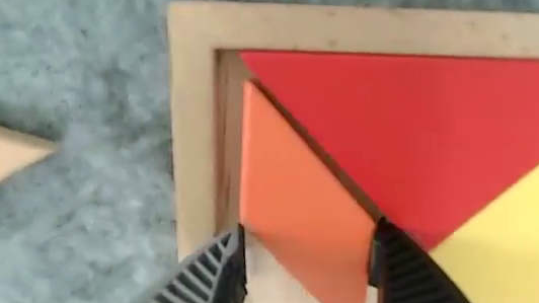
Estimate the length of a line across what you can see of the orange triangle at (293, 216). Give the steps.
Actual size ≈ 2.6 cm
Endpoints: (264, 243), (336, 179)
Apparent size = √((336 - 264)² + (243 - 179)²) = 96 px
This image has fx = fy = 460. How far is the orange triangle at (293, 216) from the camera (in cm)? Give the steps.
Depth = focal length · actual size / apparent size = 460 · 2.6 / 96 = 12.5 cm
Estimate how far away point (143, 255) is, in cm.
12.8
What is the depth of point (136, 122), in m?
0.12
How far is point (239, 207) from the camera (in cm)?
12.2
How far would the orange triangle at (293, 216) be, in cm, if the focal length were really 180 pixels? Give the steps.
Depth = focal length · actual size / apparent size = 180 · 2.6 / 96 = 4.9 cm
